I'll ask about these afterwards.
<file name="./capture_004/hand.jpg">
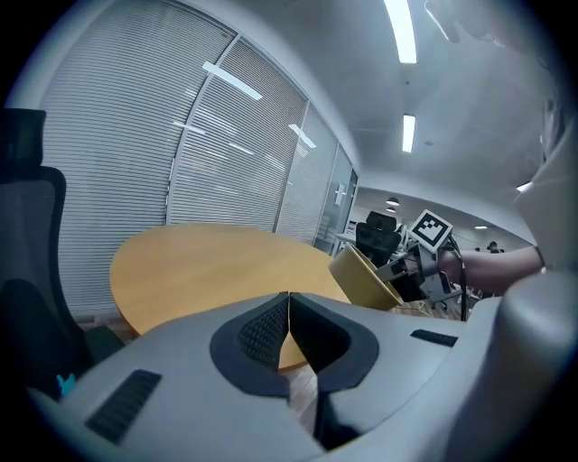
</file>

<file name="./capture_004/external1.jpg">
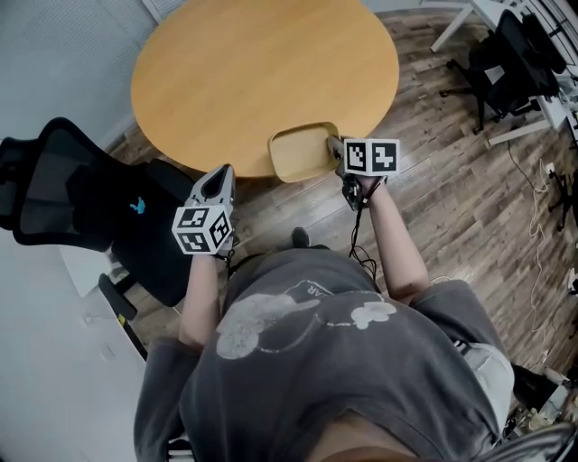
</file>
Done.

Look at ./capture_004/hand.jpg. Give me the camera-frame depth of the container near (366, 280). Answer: 0.17 m
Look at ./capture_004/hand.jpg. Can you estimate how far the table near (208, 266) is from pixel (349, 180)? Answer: 3.99 m
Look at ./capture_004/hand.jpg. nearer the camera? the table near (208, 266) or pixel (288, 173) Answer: the table near (208, 266)
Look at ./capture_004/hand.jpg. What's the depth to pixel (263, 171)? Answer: 1.34 m
